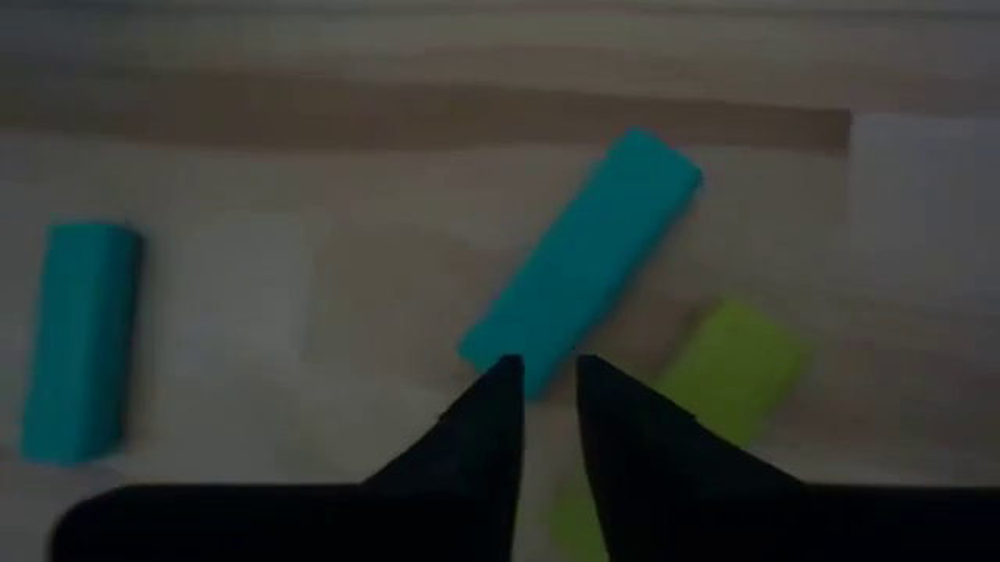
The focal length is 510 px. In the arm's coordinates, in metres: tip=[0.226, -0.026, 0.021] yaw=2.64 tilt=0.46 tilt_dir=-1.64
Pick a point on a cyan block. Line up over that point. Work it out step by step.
Cyan block: pixel (578, 267)
Where the gripper would land: (563, 360)
Error right in the image: about 0.004 m
Error up in the image: about 0.024 m
Image right, in the arm's axes = (cos(yaw), sin(yaw)) = (cos(2.64), sin(2.64)) = (-0.877, 0.481)
Image up, in the arm's axes = (-sin(yaw), cos(yaw)) = (-0.481, -0.877)
Move = error right * image right + error up * image up = 0.004 * (-0.877, 0.481) + 0.024 * (-0.481, -0.877) = (-0.015, -0.019) m
Target = tip + move = (0.226, -0.026) + (-0.015, -0.019) = (0.211, -0.045) m
Distance to move = sqrt((-0.015)^2 + (-0.019)^2) = 0.024 m
Lined up already (within 0.02 m)? 0.024 >= 0.02, so no
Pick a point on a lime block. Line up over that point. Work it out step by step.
Lime block: pixel (727, 367)
Where the gripper would land: (563, 360)
Error right in the image: about 0.041 m
Error up in the image: about -0.002 m
Image right, in the arm's axes = (cos(yaw), sin(yaw)) = (cos(2.64), sin(2.64)) = (-0.877, 0.481)
Image up, in the arm's axes = (-sin(yaw), cos(yaw)) = (-0.481, -0.877)
Move = error right * image right + error up * image up = 0.041 * (-0.877, 0.481) + (-0.002) * (-0.481, -0.877) = (-0.035, 0.021) m
Target = tip + move = (0.226, -0.026) + (-0.035, 0.021) = (0.191, -0.005) m
Distance to move = sqrt((-0.035)^2 + 0.021^2) = 0.041 m
Lined up already (within 0.02 m)? 0.041 >= 0.02, so no
